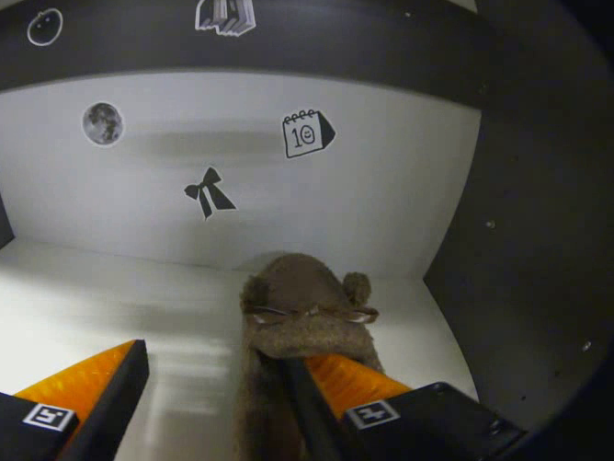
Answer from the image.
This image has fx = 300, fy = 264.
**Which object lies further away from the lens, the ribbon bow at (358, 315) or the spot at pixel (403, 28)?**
the spot at pixel (403, 28)

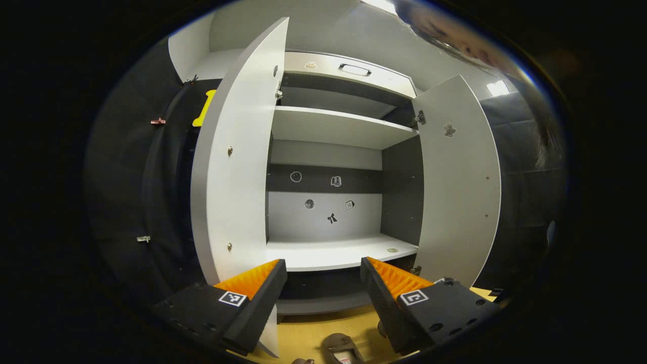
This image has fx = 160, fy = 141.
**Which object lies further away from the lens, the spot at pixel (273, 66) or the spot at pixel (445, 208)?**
the spot at pixel (445, 208)

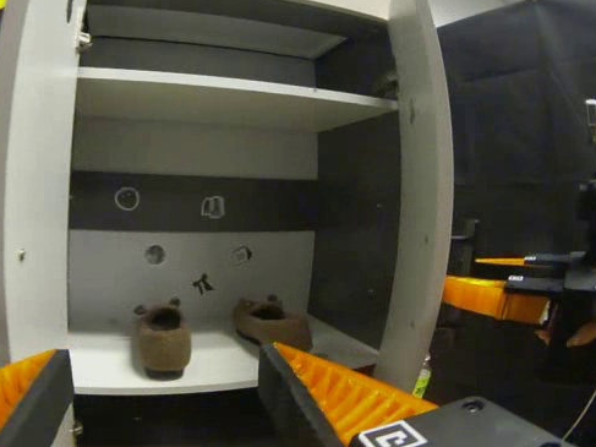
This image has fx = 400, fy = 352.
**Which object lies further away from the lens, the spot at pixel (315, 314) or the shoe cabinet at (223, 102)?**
the spot at pixel (315, 314)

